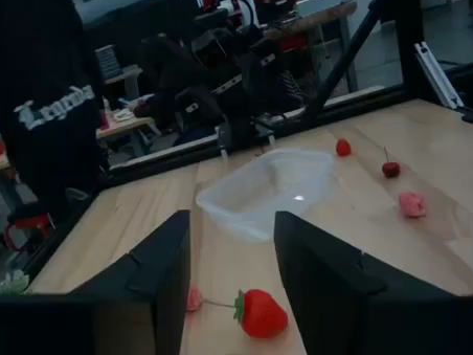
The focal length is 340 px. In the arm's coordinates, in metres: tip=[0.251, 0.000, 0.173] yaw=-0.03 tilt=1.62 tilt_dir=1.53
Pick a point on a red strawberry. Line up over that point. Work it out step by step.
Red strawberry: at (261, 316)
Going straight down, the gripper lands: below the image
Gap right in the image ≈ -0.006 m
Gap up in the image ≈ 0.139 m
Image right, in the arm's axes = (cos(yaw), sin(yaw)) = (cos(-0.03), sin(-0.03)) = (1.000, -0.030)
Image up, in the arm's axes = (-sin(yaw), cos(yaw)) = (0.030, 1.000)
Move = gap right · image right + gap up · image up = -0.006 · (1.000, -0.030) + 0.139 · (0.030, 1.000) = (-0.002, 0.139) m
Goal = tip + move = (0.251, 0.000) + (-0.002, 0.139) = (0.249, 0.139) m
Distance to move = √((-0.002)² + 0.139²) = 0.139 m
Lined up before the move (within 0.02 m)? 0.139 ≥ 0.02, so no
